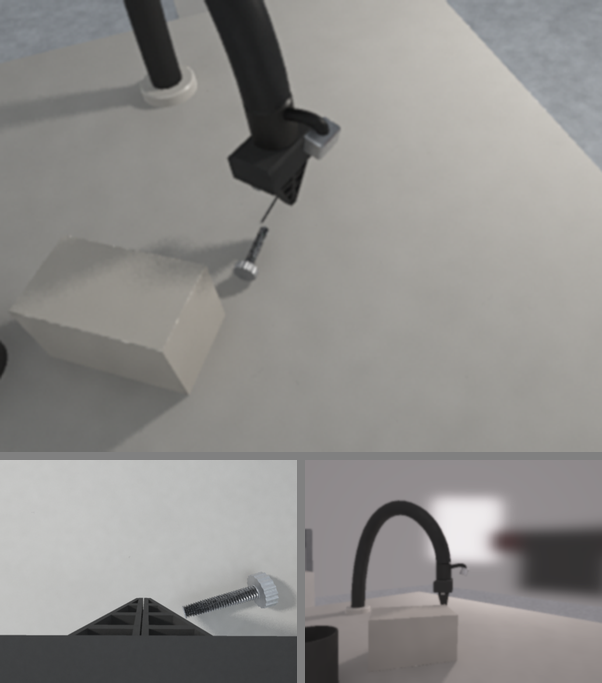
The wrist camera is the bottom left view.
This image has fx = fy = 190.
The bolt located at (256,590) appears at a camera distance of 6.1 inches.
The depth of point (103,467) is 5.8 inches.
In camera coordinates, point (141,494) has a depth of 6.0 inches.
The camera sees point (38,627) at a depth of 7.3 inches.
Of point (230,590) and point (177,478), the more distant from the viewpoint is point (230,590).
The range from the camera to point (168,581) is 6.8 inches.
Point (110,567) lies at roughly 6.7 inches from the camera.
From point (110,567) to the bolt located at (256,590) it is 4.8 inches.
